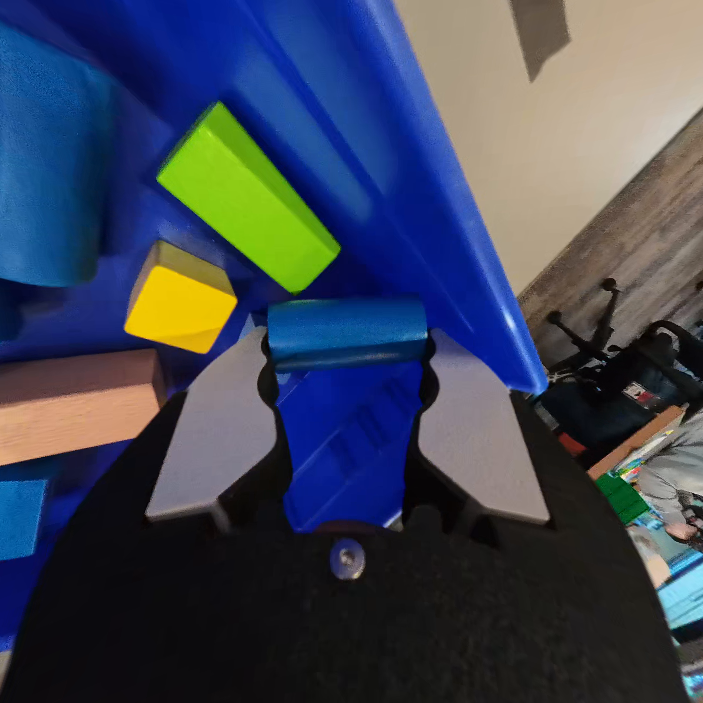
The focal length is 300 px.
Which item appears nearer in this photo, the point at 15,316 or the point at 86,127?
the point at 86,127

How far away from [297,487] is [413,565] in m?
0.14

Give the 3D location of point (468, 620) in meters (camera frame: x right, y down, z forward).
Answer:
(0.017, 0.039, 0.043)

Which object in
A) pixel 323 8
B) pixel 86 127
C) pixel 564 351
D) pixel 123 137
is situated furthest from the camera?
pixel 564 351

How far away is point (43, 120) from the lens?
73 mm

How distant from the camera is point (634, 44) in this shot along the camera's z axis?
0.17 metres

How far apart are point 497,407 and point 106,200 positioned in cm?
15.0

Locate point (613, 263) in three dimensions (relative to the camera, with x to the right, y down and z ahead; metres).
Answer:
(1.407, -0.472, 1.609)

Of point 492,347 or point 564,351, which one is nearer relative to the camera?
point 492,347

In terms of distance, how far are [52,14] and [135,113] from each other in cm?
2.4

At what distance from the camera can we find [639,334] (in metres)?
2.43

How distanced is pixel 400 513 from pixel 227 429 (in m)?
0.10

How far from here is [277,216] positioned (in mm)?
108

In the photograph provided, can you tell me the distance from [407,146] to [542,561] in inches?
2.97

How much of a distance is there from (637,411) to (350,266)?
5.583 feet

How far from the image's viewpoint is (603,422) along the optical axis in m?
1.35

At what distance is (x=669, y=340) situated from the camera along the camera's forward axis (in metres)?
1.39

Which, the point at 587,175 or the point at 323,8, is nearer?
the point at 323,8

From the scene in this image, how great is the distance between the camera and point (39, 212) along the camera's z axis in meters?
0.08

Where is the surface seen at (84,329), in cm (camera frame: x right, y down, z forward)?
(-11.7, -1.0, 13.0)

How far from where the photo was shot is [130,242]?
11.9cm

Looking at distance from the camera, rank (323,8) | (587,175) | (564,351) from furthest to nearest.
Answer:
1. (564,351)
2. (587,175)
3. (323,8)

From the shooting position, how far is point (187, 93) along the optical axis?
102 mm
